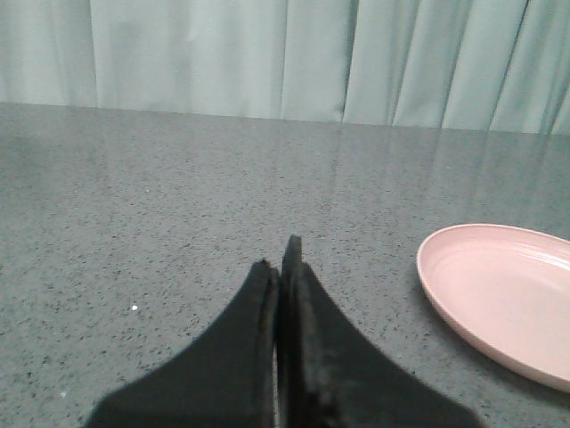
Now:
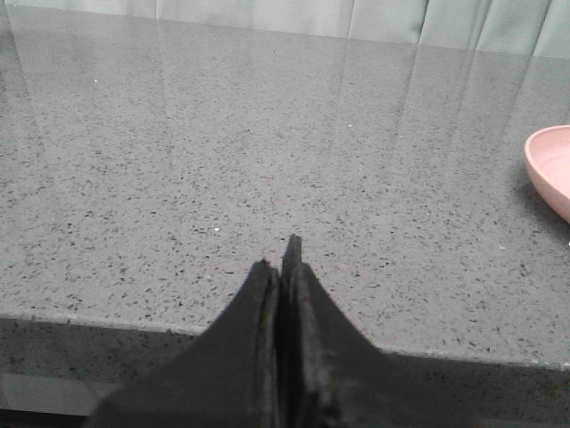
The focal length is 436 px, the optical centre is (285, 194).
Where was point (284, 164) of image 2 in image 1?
[217, 282]
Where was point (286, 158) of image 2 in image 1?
[219, 275]
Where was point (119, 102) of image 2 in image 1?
[64, 221]
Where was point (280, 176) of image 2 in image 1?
[213, 297]
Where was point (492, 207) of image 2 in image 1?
[390, 312]
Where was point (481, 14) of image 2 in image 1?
[394, 96]
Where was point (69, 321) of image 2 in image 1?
out of view
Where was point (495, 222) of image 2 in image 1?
[392, 329]
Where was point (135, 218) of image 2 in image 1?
[82, 362]
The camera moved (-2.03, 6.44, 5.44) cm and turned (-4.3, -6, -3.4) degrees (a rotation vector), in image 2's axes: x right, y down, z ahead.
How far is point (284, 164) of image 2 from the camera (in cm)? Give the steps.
Match in image 1: (217, 282)
Lens distortion: small
Corrected for the turn = (217, 282) rotated by (4.3, 6, 3.4) degrees = (260, 245)
Parallax in y = 245 - 164 = 81 px
Pixels from centre = 245 - 194 = 51 px
Depth = (focal length * move down - pixels from centre * move ahead) / parallax = (436 * 6.44 - 51 * 5.44) / 81 = (2807.84 - 277.44) / 81 = 2530.4 / 81 = 31.2 cm
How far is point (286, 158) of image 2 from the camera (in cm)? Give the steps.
Match in image 1: (219, 275)
Lens distortion: small
Corrected for the turn = (219, 275) rotated by (4.3, 6, 3.4) degrees = (262, 238)
Parallax in y = 238 - 158 = 80 px
Pixels from centre = 238 - 194 = 44 px
Depth = (focal length * move down - pixels from centre * move ahead) / parallax = (436 * 6.44 - 44 * 5.44) / 80 = (2807.84 - 239.36) / 80 = 2568.48 / 80 = 32.1 cm
